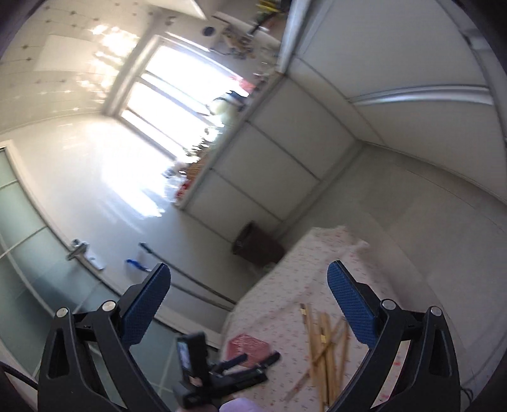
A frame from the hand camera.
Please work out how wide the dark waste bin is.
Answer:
21.8cm
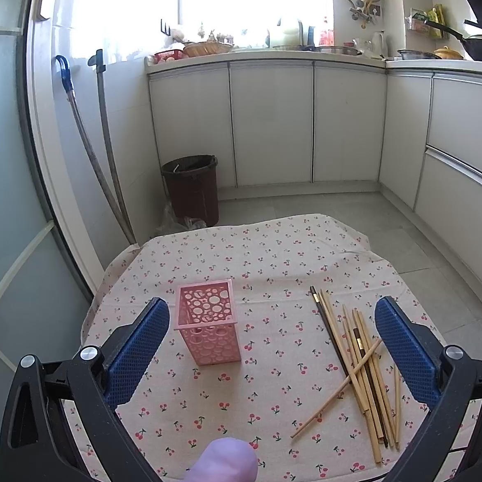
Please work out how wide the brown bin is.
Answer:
21.7cm
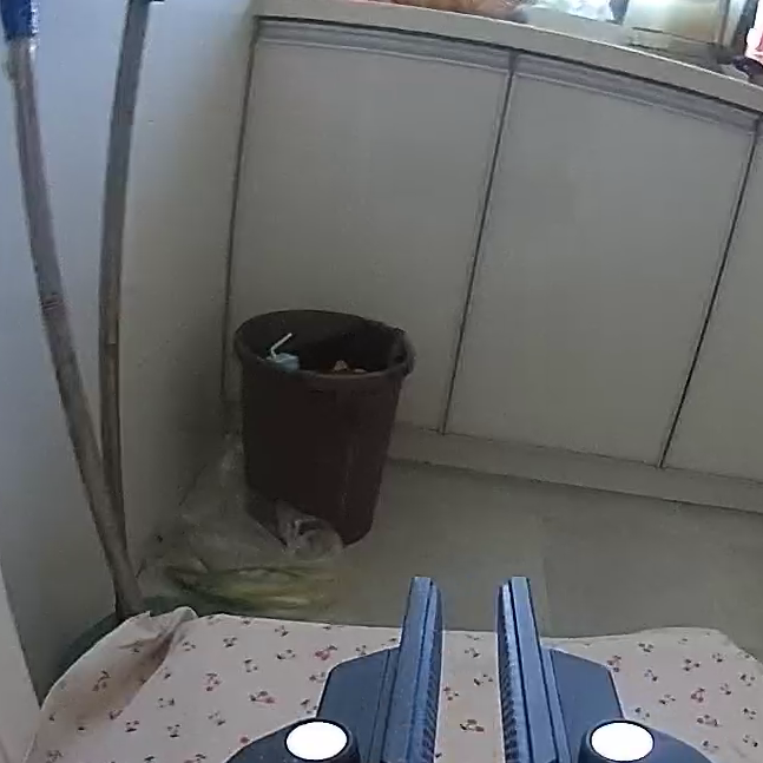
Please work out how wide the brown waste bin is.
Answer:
21.4cm
